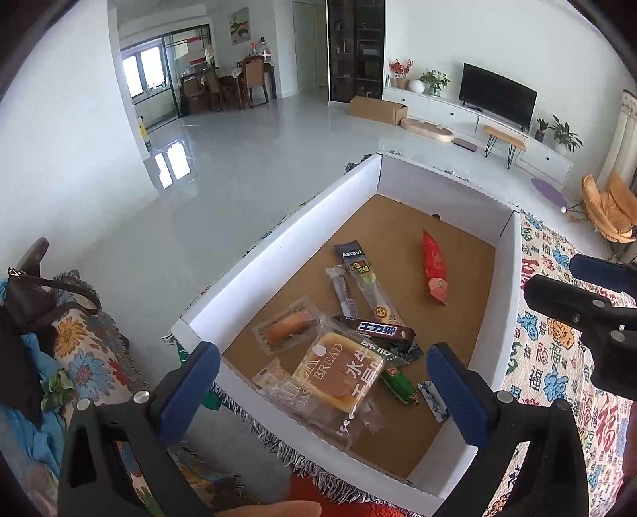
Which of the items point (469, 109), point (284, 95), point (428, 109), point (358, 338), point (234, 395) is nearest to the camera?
point (234, 395)

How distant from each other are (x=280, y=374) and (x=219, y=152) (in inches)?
94.41

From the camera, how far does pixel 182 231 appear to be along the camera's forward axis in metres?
1.32

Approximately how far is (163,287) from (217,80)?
3.83 m

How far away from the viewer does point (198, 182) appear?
1.68 metres

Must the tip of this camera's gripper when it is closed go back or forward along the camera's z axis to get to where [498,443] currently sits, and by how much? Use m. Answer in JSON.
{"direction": "back", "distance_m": 0.090}

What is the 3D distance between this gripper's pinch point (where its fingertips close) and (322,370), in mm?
109

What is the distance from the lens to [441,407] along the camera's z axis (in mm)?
240

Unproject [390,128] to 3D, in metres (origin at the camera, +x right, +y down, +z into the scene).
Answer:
(0.732, -1.563, 2.229)

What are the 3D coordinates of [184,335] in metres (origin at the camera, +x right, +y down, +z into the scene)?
(-0.142, 0.063, 0.219)

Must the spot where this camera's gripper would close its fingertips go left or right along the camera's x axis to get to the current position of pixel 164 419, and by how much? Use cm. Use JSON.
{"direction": "left", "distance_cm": 4.7}

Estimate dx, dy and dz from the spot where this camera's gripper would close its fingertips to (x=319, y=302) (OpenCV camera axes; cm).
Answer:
(-0.4, 0.7, 22.3)

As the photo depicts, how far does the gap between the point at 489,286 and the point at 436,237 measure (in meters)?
0.14

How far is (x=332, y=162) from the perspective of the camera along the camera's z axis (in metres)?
1.74

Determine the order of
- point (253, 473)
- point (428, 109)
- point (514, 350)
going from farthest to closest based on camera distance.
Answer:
point (428, 109)
point (253, 473)
point (514, 350)

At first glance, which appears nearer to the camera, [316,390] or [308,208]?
[316,390]

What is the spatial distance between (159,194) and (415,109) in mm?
2772

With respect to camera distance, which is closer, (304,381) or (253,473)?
(304,381)

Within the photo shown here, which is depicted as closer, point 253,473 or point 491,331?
point 491,331

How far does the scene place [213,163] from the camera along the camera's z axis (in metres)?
1.87

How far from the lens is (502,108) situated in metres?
1.63

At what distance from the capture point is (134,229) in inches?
53.95

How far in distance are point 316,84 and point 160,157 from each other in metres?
2.97

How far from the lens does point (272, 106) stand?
9.989 ft

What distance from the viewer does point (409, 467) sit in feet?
0.68

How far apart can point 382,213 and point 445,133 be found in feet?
7.89

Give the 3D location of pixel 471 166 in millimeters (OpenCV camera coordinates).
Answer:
(1322, -948, 1729)
